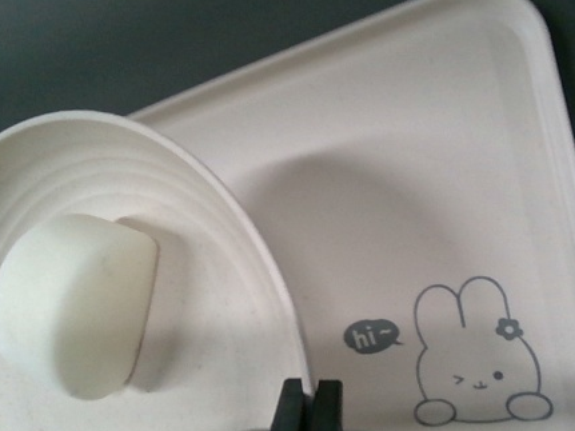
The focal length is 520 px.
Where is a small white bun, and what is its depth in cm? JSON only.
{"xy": [70, 299], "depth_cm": 15.5}
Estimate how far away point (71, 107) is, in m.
0.321
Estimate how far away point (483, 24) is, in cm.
21.9
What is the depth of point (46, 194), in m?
0.188
